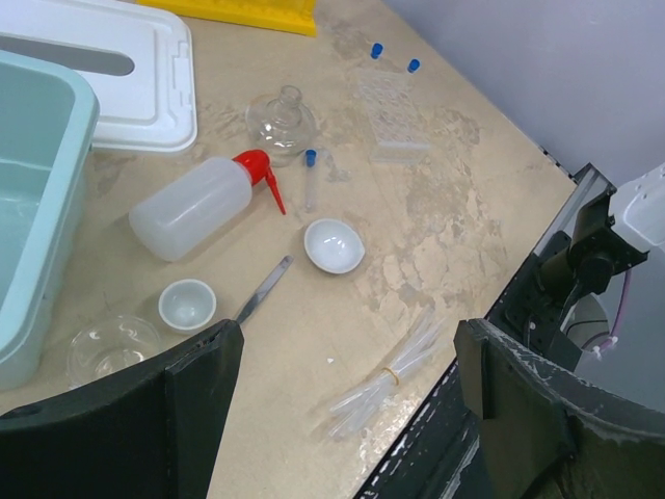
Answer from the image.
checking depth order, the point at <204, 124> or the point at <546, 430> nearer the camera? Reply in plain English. For the point at <204, 124> versus the point at <546, 430>, closer to the camera is the point at <546, 430>.
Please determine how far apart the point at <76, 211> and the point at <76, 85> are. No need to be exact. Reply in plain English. Straight-line distance, the point at <76, 211> to the point at <76, 85>: 103 millimetres.
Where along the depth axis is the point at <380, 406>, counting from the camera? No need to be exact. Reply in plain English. Looking through the camera, the point at <380, 406> is about 429 millimetres away.
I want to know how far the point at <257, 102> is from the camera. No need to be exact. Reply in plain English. The z-distance from the camera to the point at <257, 102> is 499 millimetres.
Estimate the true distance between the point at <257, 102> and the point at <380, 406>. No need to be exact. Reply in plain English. The 3D distance between the point at <257, 102> and the point at <380, 406> comes to 345 millimetres.
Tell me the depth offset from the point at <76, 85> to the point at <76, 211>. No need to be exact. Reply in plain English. With the point at <76, 85> set to zero depth, the point at <76, 211> sits at 56 millimetres.
